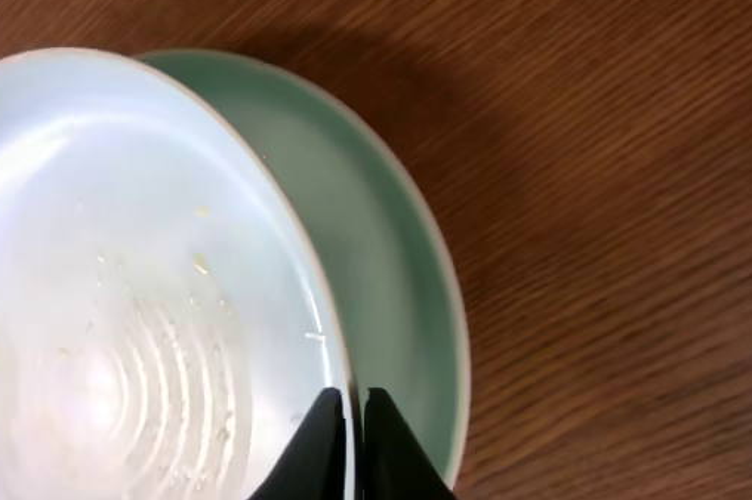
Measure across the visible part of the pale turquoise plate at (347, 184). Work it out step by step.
Real size: about 13.8 cm
Edge pixels: (232, 55), (469, 407)
Size in the image = sqrt((469 - 232)^2 + (407 - 55)^2) = 424 px
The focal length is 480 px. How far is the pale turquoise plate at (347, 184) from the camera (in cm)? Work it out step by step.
Distance from the camera = focal length * real size / size in the image = 480 * 13.8 / 424 = 15.6 cm
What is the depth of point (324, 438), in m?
0.071
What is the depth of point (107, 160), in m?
0.130
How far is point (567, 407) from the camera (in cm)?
12.9
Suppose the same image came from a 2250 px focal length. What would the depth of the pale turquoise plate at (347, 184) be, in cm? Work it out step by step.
Distance from the camera = focal length * real size / size in the image = 2250 * 13.8 / 424 = 73.2 cm
